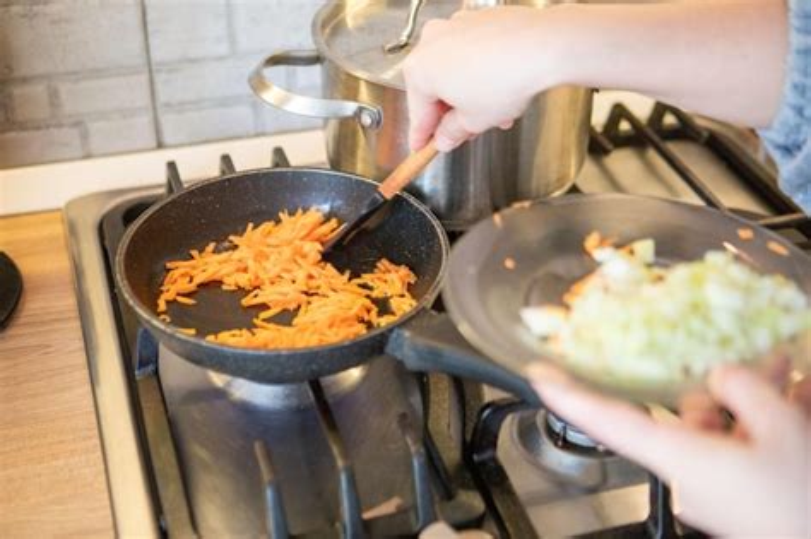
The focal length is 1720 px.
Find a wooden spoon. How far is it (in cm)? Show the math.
Position in the image: (384, 194)
Edges: (324, 252), (433, 144)
Span in pixels = sqrt((433 - 324)^2 + (252 - 144)^2) = 153 px
Actual span ≈ 11.6 cm
Distance = focal length * actual span / span in pixels = 1720 * 11.6 / 153 = 130.4 cm
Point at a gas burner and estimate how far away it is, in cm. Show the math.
Position in the image: (286, 389)
Edges: (216, 385), (360, 382)
Span in pixels = sqrt((360 - 216)^2 + (385 - 382)^2) = 144 px
Actual span ≈ 10.5 cm
Distance = focal length * actual span / span in pixels = 1720 * 10.5 / 144 = 125.4 cm
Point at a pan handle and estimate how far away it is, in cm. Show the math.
Position in the image: (450, 355)
Edges: (394, 329), (539, 399)
Span in pixels = sqrt((539 - 394)^2 + (399 - 329)^2) = 161 px
Actual span ≈ 10.6 cm
Distance = focal length * actual span / span in pixels = 1720 * 10.6 / 161 = 113.2 cm
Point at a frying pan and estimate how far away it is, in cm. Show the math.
Position in the image: (358, 257)
Edges: (122, 240), (536, 397)
Span in pixels = sqrt((536 - 122)^2 + (397 - 240)^2) = 443 px
Actual span ≈ 34.2 cm
Distance = focal length * actual span / span in pixels = 1720 * 34.2 / 443 = 132.8 cm
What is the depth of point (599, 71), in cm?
114.5
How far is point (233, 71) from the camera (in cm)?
155.0
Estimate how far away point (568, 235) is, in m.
1.132
